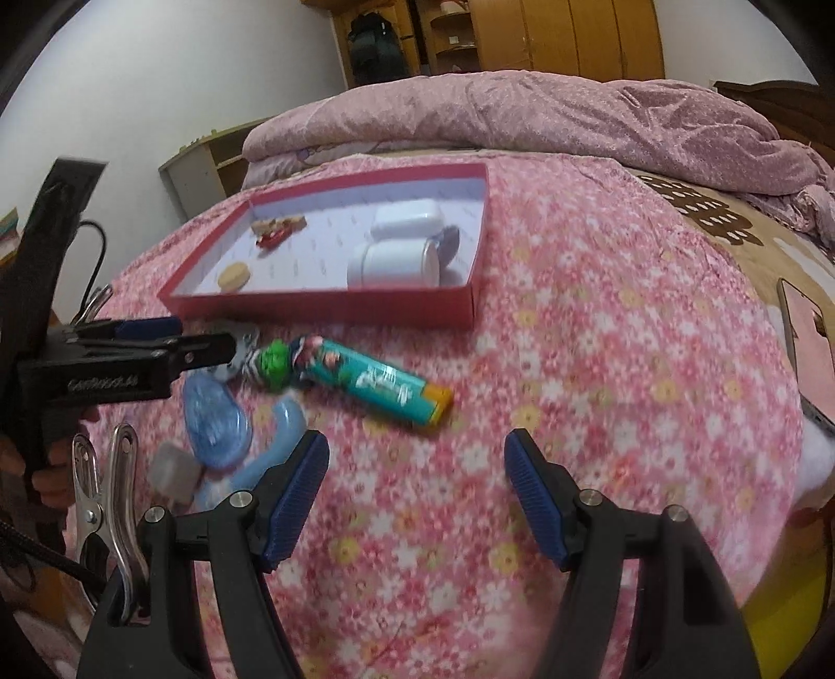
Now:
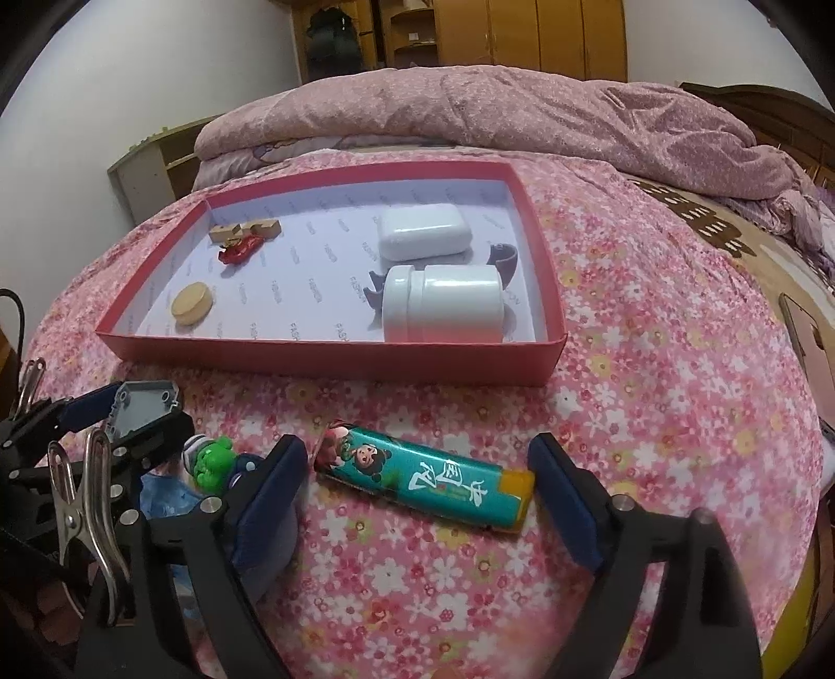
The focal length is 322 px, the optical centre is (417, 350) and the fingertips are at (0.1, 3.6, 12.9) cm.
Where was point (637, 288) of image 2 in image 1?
[570, 255]
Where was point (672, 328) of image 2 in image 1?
[602, 288]
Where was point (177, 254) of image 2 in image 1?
[224, 242]
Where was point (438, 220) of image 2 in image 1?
[418, 211]
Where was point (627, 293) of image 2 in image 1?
[560, 260]
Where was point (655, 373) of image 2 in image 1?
[571, 322]
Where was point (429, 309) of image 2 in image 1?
[375, 267]
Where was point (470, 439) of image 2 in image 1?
[404, 362]
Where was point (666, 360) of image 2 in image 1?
[581, 311]
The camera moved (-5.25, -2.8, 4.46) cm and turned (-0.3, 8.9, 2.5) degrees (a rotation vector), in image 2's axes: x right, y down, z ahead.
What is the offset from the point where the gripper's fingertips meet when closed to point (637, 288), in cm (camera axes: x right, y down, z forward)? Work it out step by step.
Match in image 1: (570, 255)
Lens distortion: too large to triangulate
Estimated depth ≈ 13.5 cm
Right of the camera ≈ 11.4 cm
Down from the camera ≈ -3.2 cm
Offset = (right, down, depth) − fingertips = (11.4, -3.2, 13.5) − (0.1, 3.6, 12.9) = (11.3, -6.8, 0.6) cm
Between the fingers? no
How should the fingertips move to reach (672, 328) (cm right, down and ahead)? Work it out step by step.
Match in image 1: (602, 288)
Lens distortion: too large to triangulate
Estimated depth ≈ 12.4 cm
Right of the camera ≈ 12.8 cm
Down from the camera ≈ -1.1 cm
Offset = (right, down, depth) − fingertips = (12.8, -1.1, 12.4) − (0.1, 3.6, 12.9) = (12.7, -4.7, -0.5) cm
Between the fingers? no
